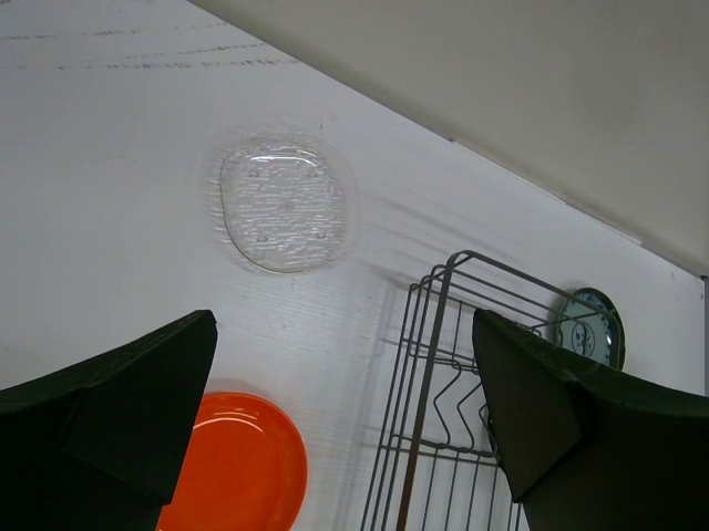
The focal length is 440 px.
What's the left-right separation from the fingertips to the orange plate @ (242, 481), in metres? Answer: Just about 0.096 m left.
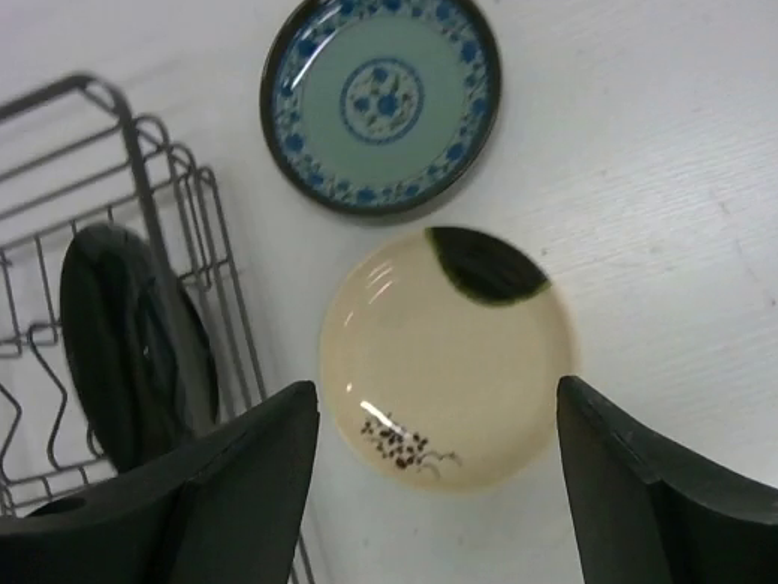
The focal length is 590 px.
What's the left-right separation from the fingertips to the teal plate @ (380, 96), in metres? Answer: Just about 0.041 m left.
